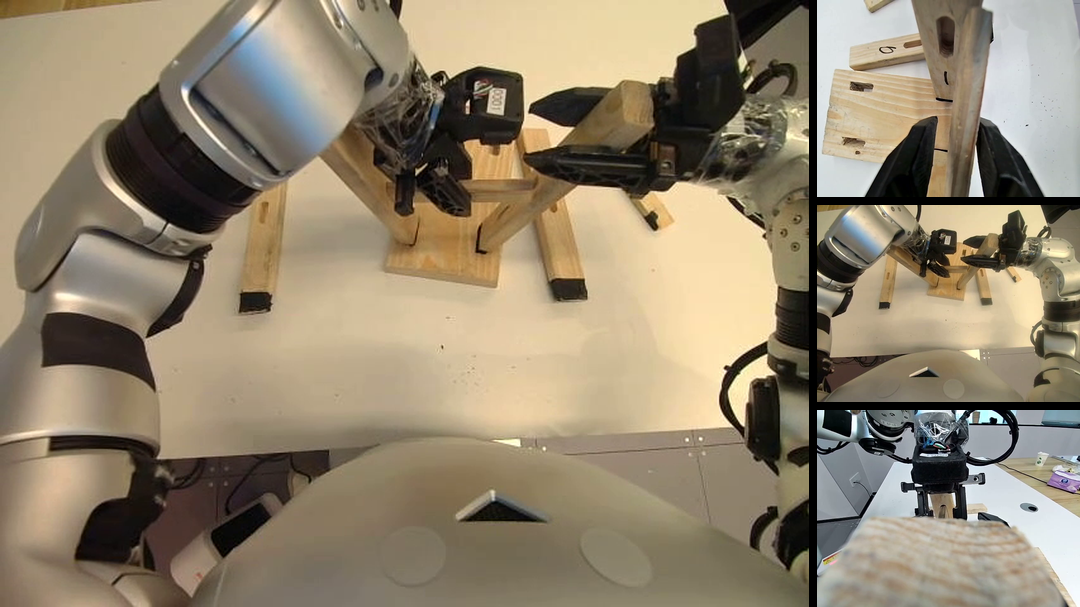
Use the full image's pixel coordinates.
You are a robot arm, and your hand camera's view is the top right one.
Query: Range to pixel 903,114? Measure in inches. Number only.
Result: 6.1
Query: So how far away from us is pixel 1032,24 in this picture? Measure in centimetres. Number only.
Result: 21.3
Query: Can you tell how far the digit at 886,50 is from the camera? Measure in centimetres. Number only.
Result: 18.1
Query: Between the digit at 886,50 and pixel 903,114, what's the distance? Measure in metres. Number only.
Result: 0.102
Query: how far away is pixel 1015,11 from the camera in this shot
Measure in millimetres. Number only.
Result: 214
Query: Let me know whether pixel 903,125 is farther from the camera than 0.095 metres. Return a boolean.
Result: true
